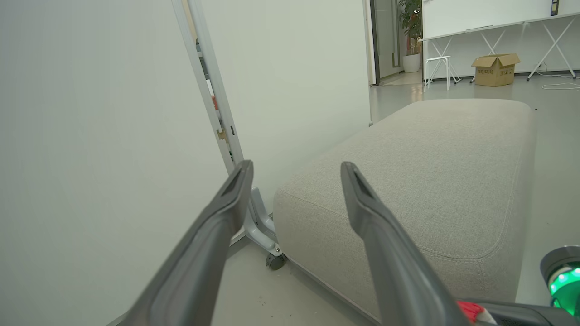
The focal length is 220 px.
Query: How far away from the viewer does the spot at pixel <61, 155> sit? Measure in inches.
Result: 20.1
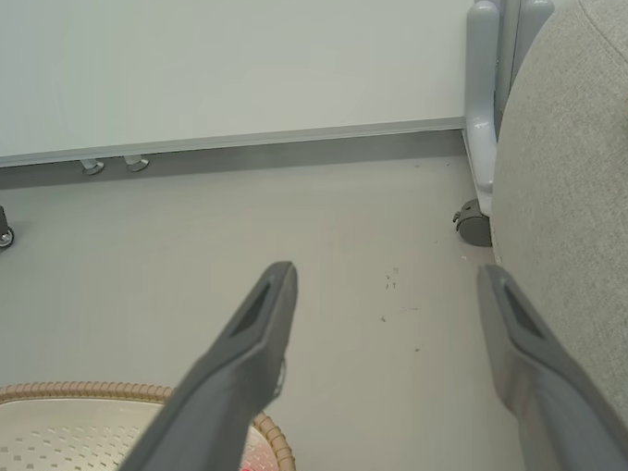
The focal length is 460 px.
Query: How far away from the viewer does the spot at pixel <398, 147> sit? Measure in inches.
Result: 29.5
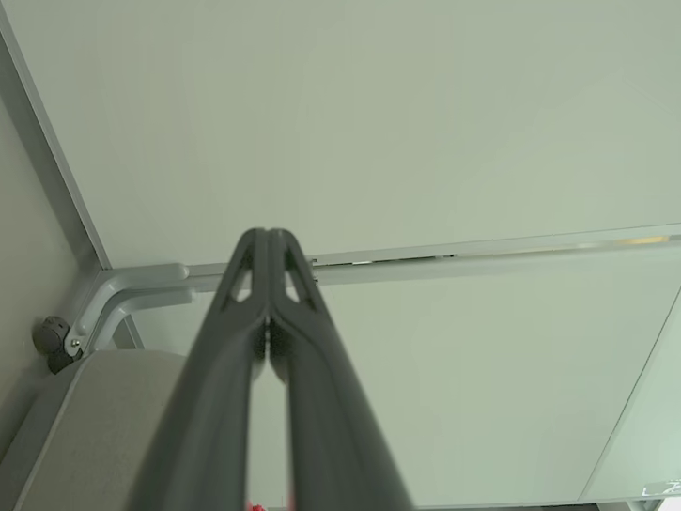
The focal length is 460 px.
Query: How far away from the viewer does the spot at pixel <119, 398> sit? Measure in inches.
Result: 25.6
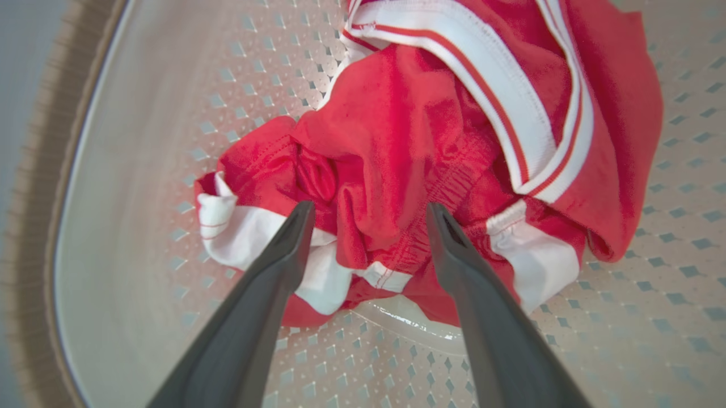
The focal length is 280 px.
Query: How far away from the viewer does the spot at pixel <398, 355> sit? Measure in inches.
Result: 7.0
